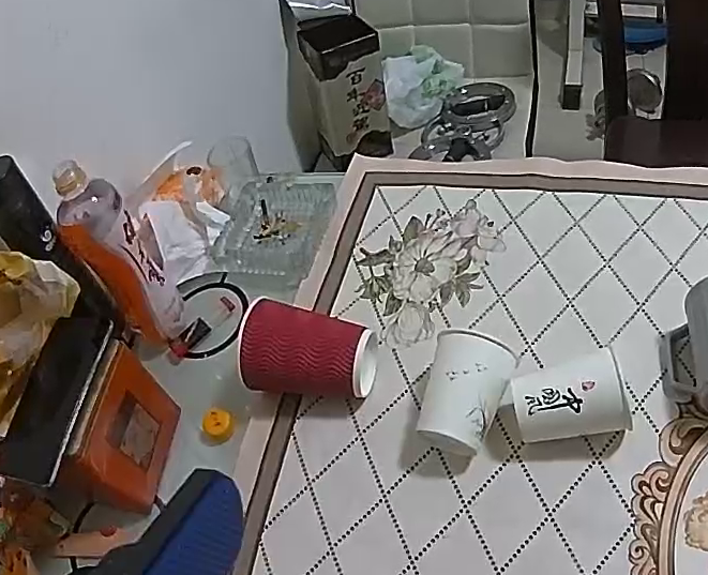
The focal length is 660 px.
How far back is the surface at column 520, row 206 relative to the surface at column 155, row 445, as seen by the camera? Around 10.6cm deeper.
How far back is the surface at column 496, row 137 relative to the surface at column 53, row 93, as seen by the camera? Around 59.6cm deeper.
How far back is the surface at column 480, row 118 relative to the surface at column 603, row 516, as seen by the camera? Around 81.6cm deeper.
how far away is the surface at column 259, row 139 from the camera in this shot The camera is 110.6cm from the surface at column 259, row 139.
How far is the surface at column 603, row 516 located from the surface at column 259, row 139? That's roughly 85.2cm.
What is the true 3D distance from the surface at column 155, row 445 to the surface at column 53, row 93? 38.3cm
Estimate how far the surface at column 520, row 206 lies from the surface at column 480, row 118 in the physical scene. About 63.9cm.
